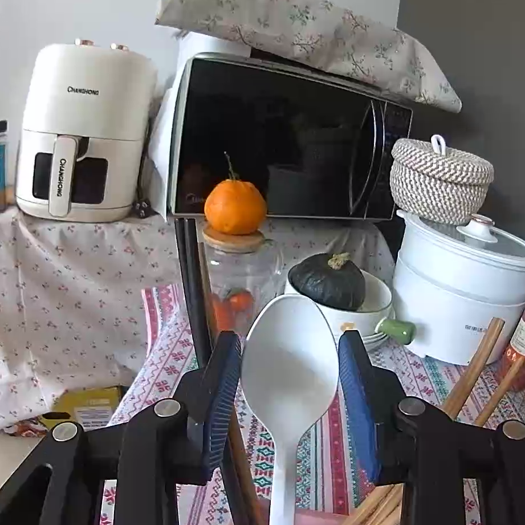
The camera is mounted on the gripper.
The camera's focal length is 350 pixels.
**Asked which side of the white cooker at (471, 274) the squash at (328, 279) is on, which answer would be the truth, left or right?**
left

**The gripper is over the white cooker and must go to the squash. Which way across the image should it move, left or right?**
left

